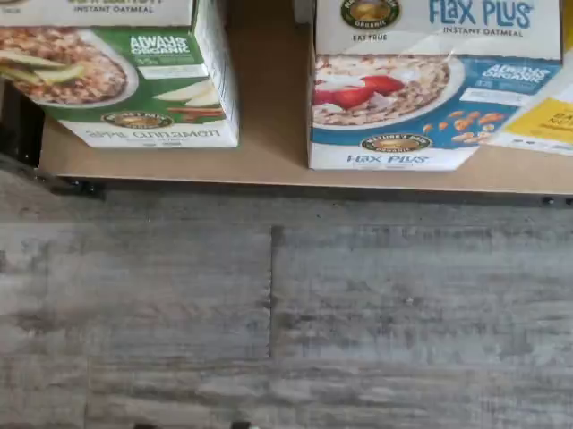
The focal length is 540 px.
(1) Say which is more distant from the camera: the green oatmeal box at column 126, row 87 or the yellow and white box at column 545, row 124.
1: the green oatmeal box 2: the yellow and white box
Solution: 2: the yellow and white box
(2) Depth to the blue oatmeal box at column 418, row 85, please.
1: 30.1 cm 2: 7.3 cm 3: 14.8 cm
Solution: 1: 30.1 cm
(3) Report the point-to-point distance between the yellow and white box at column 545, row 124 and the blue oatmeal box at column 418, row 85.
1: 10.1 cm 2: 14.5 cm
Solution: 2: 14.5 cm
